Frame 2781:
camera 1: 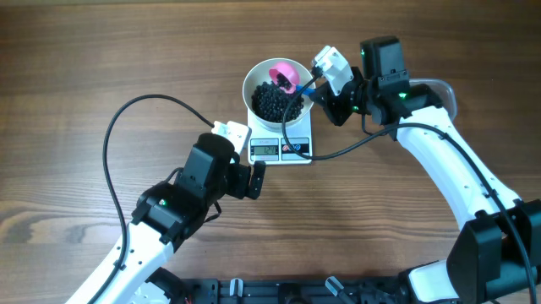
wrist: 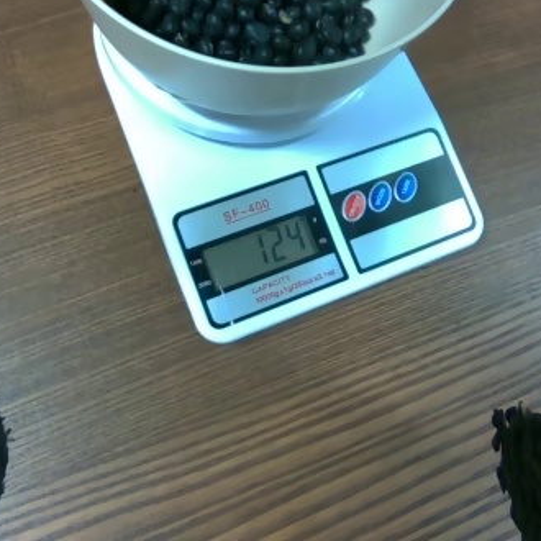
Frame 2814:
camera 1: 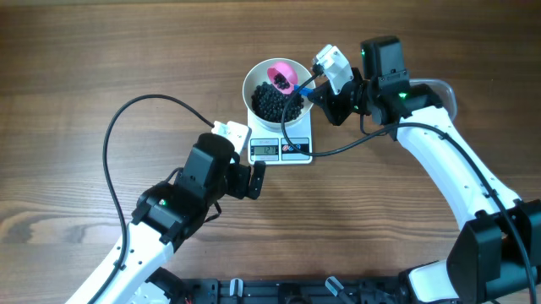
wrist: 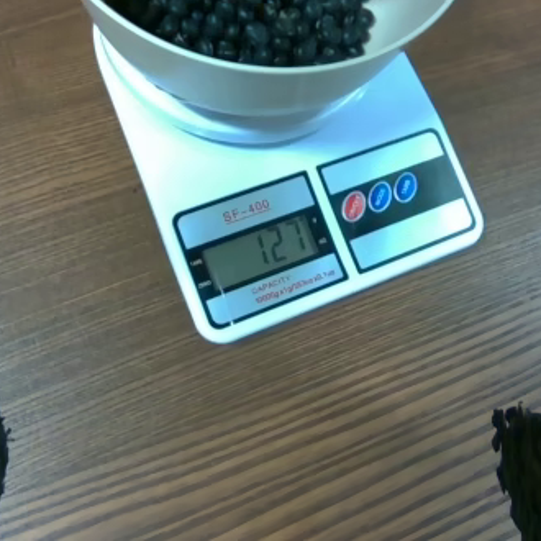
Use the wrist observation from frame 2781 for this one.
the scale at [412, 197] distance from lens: 26.1 cm
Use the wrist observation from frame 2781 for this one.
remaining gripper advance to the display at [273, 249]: 15.0 cm
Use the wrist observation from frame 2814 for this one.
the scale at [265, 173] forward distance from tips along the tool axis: 17.1 cm
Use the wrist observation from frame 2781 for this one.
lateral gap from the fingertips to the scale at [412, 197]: right by 7.2 cm
